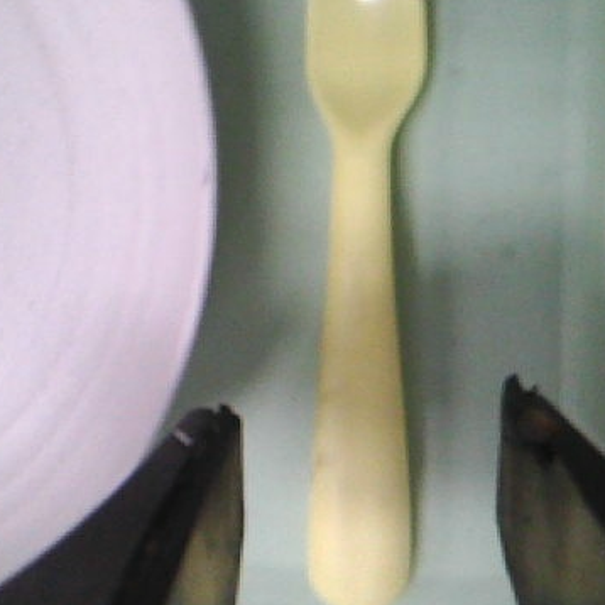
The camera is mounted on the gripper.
**Give the depth of the fork relative to the camera. (in millimetres) Just the number.**
176

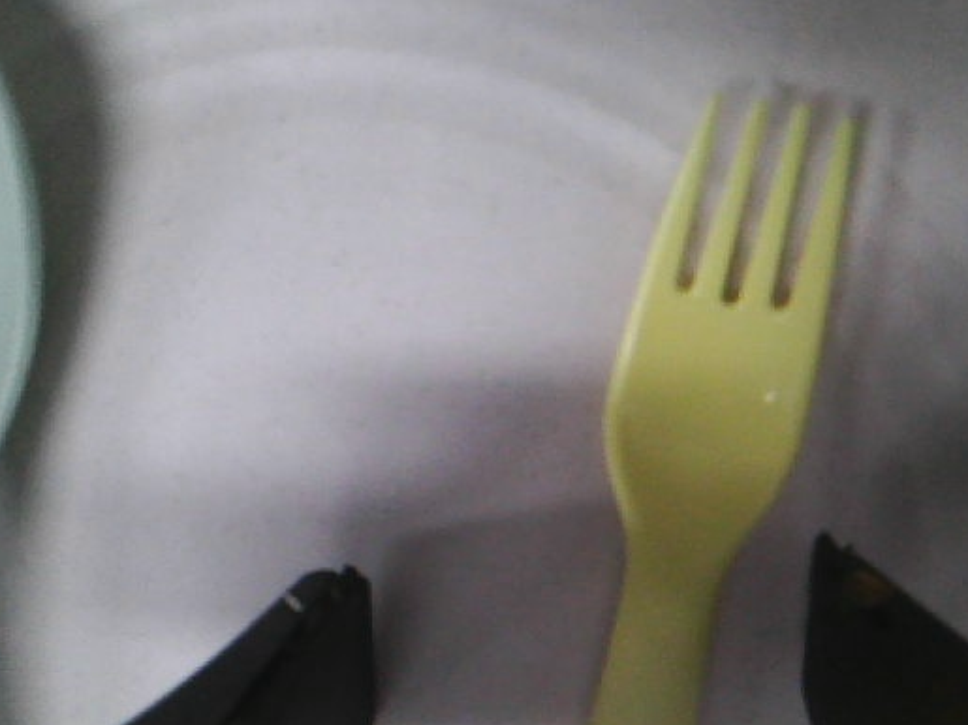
**Give the depth of the fork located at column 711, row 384 relative to the camera. (in millimetres) Just the number.**
116

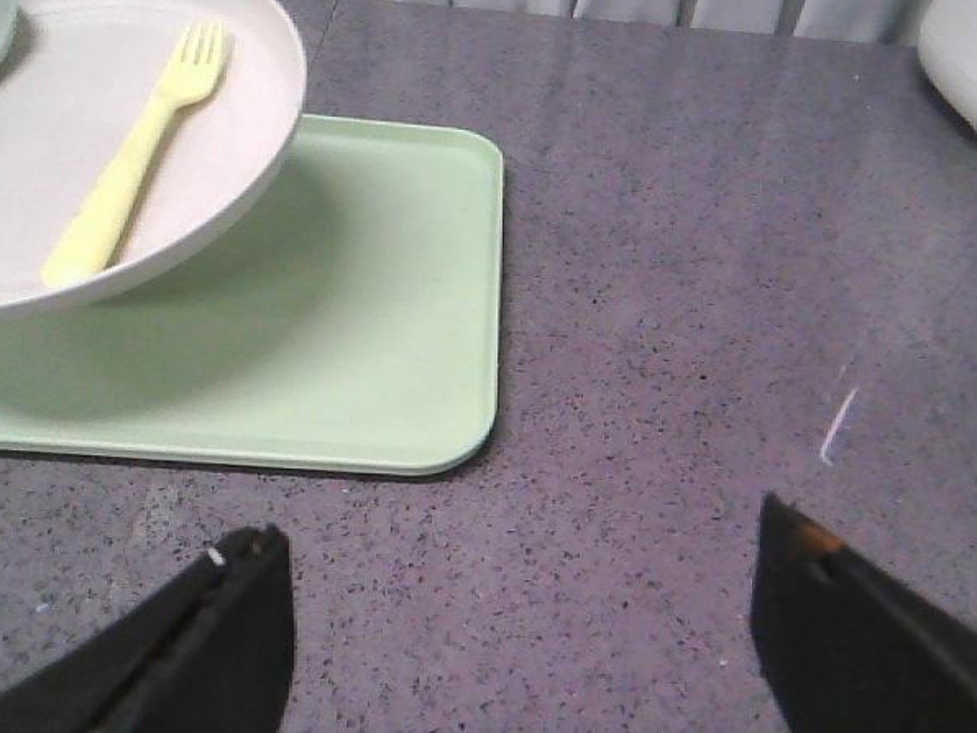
**Give the depth of the fork relative to the camera. (in millimetres) Just the number.**
321

